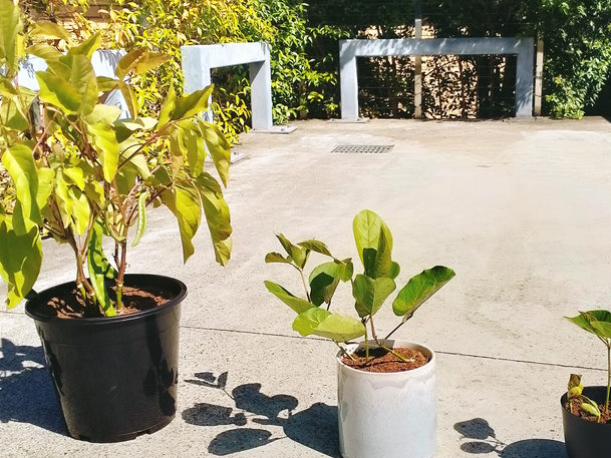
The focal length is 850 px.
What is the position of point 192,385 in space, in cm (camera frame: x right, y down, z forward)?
(-46, 64, 350)

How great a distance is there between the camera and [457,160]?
8.46 m

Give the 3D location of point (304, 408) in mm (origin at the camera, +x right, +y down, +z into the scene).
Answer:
(-4, 695, 3264)

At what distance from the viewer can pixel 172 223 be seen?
628cm

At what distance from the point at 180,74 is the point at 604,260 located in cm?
433

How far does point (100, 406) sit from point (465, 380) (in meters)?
1.45

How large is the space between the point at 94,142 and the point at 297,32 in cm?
953

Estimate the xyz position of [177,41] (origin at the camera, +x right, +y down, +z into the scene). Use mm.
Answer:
(-1141, -1676, 7750)

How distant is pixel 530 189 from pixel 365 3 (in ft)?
19.2

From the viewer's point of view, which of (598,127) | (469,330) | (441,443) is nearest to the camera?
(441,443)

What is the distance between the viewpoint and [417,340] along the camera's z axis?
153 inches

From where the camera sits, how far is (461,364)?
362cm

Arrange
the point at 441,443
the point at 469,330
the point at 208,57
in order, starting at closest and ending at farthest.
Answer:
the point at 441,443, the point at 469,330, the point at 208,57

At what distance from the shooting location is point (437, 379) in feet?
11.4

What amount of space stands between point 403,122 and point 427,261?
6.98m

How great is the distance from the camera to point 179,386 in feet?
11.4

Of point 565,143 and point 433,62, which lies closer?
point 565,143

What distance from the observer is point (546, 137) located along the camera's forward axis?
32.3 feet

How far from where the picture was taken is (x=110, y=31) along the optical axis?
6.94m

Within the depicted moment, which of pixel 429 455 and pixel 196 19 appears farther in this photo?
pixel 196 19

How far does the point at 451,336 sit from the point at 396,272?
1200mm

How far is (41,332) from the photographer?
9.72ft

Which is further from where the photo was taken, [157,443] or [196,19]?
[196,19]
